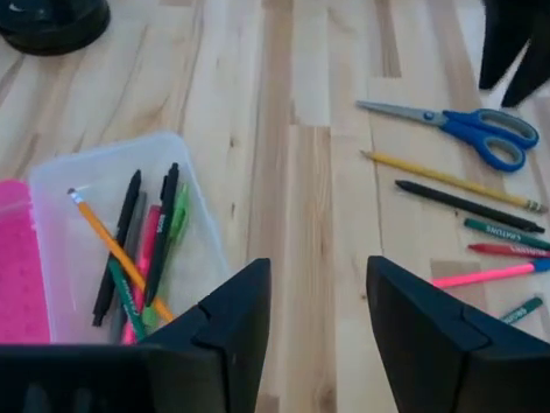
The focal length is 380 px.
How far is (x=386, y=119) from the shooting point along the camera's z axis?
41.4cm

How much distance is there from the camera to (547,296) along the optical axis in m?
0.322

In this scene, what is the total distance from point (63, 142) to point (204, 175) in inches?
5.93

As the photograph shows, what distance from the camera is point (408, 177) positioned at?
378 mm

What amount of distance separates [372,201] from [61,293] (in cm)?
27.9

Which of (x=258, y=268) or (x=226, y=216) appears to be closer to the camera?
(x=258, y=268)

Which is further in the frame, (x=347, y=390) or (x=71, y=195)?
(x=71, y=195)

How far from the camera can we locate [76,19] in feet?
1.438

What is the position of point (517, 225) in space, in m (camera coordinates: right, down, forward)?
(0.232, 0.018, 0.351)

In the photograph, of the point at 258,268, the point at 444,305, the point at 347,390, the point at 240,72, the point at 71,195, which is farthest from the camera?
the point at 240,72

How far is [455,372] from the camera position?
60 millimetres

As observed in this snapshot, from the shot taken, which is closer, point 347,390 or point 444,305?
point 444,305

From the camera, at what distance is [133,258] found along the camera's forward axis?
1.058ft

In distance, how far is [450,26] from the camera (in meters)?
0.492

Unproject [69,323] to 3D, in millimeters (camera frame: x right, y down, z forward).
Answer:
(-155, 88, 287)

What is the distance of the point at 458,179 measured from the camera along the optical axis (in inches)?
14.80

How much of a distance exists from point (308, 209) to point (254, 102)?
144mm

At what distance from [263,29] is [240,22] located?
0.032m

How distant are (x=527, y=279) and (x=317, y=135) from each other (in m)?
0.240

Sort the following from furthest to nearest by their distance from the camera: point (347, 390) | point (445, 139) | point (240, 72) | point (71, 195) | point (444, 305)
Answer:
point (240, 72)
point (445, 139)
point (71, 195)
point (347, 390)
point (444, 305)

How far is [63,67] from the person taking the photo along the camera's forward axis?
439 millimetres

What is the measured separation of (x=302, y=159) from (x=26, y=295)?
27.2cm

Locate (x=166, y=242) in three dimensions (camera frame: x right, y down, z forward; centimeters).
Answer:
(-9.2, 3.0, 32.2)
